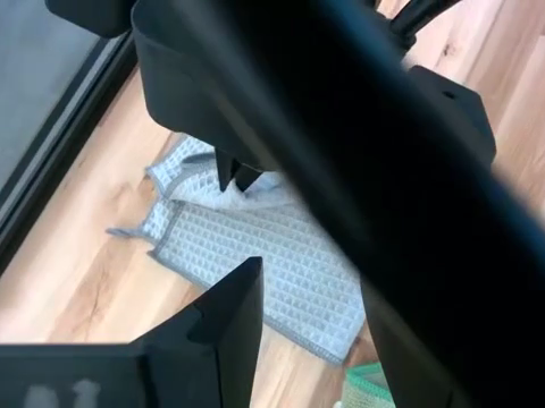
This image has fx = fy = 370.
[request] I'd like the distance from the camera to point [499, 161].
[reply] 256 mm
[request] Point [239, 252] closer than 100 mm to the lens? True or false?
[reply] False
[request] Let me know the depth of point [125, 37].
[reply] 398 mm
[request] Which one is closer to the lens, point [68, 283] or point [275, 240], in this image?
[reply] Point [275, 240]
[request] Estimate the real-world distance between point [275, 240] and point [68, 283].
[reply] 203 mm
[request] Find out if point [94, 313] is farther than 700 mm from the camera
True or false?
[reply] False
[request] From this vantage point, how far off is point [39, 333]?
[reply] 333 mm
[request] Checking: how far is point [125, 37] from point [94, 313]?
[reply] 287 mm
